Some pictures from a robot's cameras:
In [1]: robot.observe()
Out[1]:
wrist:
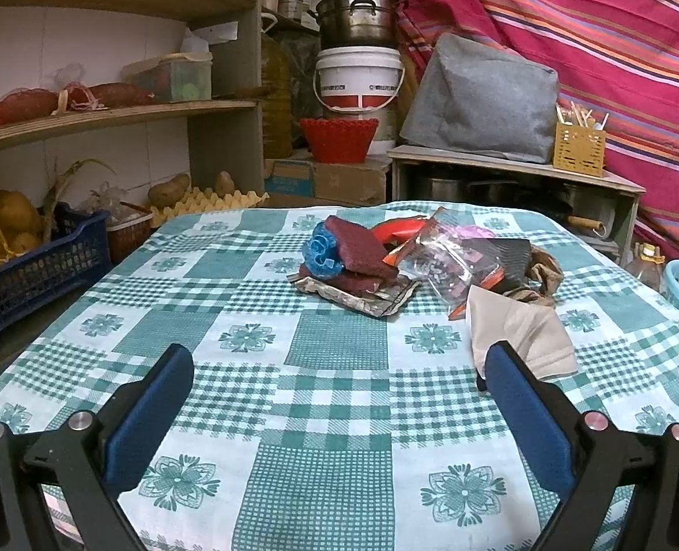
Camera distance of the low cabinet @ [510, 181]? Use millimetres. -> 1013 millimeters
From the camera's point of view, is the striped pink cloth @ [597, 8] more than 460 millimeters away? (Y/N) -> Y
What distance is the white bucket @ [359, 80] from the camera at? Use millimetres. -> 1022 millimeters
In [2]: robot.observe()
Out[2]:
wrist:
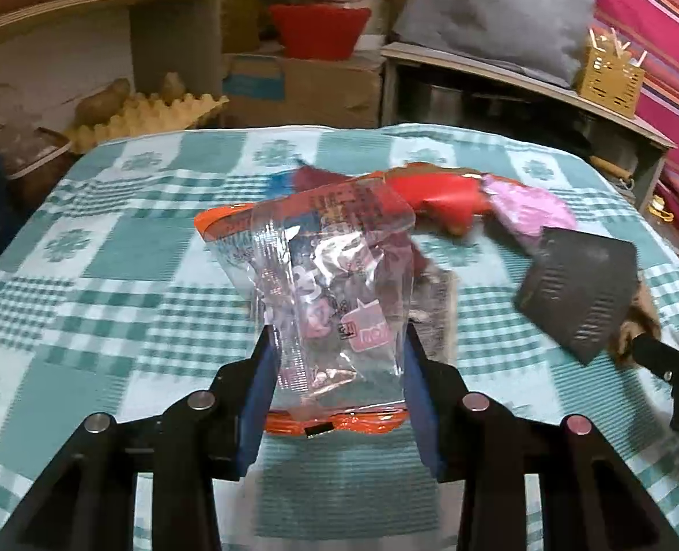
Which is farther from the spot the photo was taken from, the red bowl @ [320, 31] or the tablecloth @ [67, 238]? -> the red bowl
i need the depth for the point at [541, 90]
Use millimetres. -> 595 millimeters
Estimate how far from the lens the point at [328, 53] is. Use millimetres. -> 665 millimeters
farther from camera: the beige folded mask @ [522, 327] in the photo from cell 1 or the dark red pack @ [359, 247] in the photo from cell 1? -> the dark red pack
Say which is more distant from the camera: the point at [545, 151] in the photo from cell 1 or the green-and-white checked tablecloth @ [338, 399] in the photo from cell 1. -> the point at [545, 151] in the photo from cell 1
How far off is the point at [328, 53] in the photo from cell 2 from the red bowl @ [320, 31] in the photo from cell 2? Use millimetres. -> 58 millimeters
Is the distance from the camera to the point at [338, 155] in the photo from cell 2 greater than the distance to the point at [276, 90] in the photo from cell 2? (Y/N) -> N
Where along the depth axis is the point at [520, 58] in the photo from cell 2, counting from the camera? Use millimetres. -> 651 millimeters
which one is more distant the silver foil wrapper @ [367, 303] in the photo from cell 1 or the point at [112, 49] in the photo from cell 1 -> the point at [112, 49] in the photo from cell 1
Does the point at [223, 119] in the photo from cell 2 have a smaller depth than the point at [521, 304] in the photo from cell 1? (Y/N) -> N
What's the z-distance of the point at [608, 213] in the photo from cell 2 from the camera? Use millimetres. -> 326 millimeters
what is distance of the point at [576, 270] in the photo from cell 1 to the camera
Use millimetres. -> 401 millimeters
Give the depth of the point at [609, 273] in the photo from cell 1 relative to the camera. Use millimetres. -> 379 millimeters
